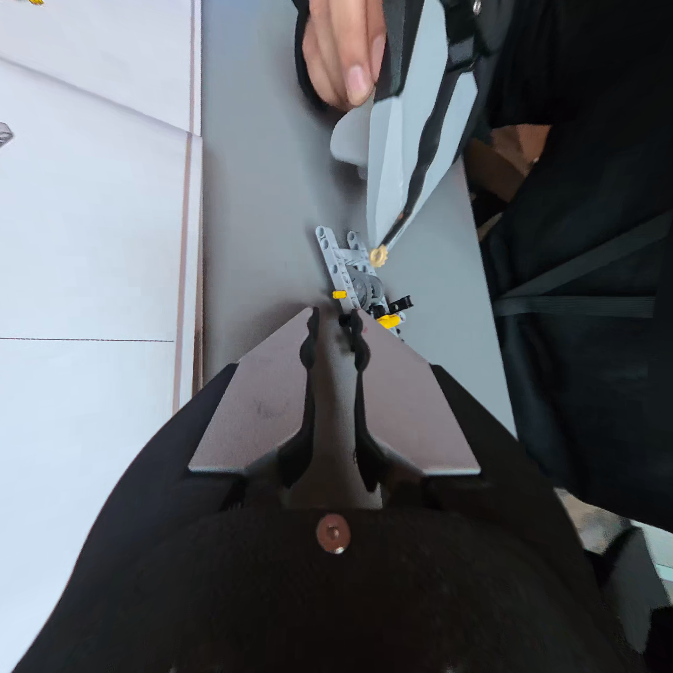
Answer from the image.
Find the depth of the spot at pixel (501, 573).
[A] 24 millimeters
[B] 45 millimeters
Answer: B
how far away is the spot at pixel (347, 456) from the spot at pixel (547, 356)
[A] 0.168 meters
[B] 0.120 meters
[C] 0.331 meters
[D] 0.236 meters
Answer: D
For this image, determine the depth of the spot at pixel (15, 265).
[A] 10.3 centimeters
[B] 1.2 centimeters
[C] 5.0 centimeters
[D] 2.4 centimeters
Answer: A
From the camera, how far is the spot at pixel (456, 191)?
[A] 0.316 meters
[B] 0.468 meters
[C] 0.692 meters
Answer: A
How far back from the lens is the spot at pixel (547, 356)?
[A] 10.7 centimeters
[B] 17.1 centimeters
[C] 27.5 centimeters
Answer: C
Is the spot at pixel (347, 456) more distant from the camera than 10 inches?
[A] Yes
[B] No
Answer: B
